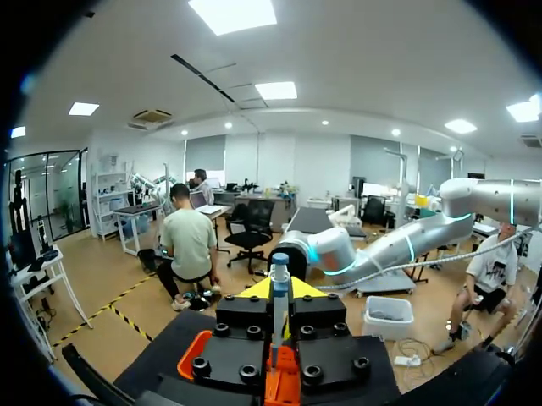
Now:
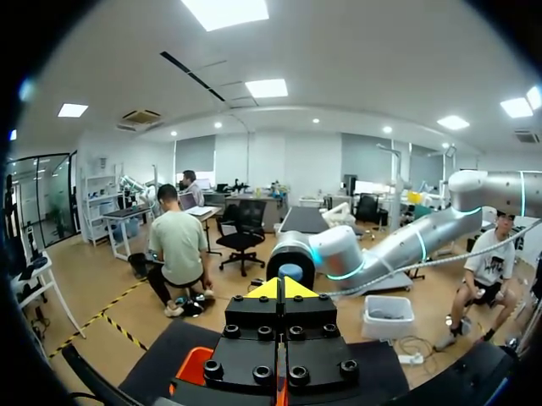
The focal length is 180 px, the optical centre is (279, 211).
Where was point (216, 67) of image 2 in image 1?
[226, 69]
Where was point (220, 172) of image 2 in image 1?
[230, 172]
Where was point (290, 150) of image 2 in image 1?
[300, 152]
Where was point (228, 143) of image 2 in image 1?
[238, 143]
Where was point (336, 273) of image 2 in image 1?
[330, 269]
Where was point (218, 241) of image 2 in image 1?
[226, 239]
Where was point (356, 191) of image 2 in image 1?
[363, 193]
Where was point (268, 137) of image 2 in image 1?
[278, 138]
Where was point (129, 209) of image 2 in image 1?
[140, 206]
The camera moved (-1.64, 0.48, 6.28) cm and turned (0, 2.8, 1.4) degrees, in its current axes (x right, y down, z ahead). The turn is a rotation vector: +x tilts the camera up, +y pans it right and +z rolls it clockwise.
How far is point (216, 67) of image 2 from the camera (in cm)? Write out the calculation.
Match in image 1: (226, 69)
Lens distortion: too large to triangulate
Depth ≈ 159.1 cm
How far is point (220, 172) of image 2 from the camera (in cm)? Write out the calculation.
Match in image 1: (230, 172)
Lens distortion: small
Corrected for the turn = (230, 172) rotated by (0, -2.8, -1.4) degrees = (219, 173)
Shift in x = 219 − 220 = -1 px, too small to triangulate
Depth ≈ 508.3 cm
